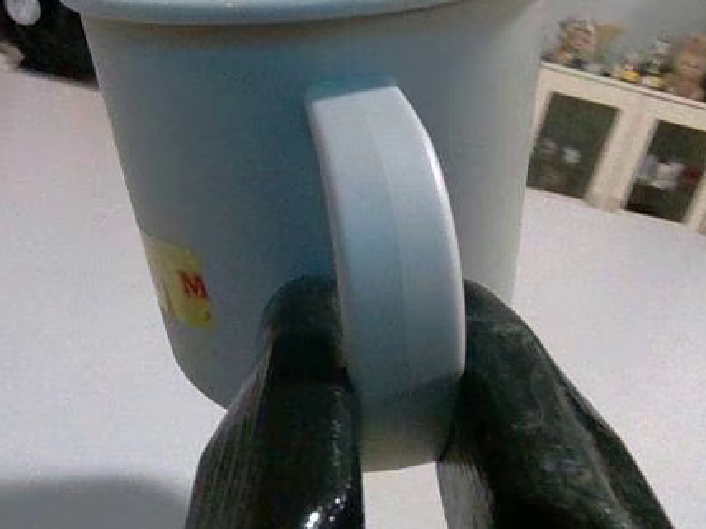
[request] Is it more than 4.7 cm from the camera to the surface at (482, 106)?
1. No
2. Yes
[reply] 2.
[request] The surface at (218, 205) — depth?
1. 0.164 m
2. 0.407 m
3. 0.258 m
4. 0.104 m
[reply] 4.
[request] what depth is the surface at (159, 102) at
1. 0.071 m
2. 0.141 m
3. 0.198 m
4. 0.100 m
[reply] 4.
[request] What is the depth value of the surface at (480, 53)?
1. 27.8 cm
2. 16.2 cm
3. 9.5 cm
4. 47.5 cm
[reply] 3.
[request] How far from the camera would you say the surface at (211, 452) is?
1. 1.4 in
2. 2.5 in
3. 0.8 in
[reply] 2.
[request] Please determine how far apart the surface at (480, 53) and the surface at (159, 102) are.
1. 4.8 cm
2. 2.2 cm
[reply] 1.
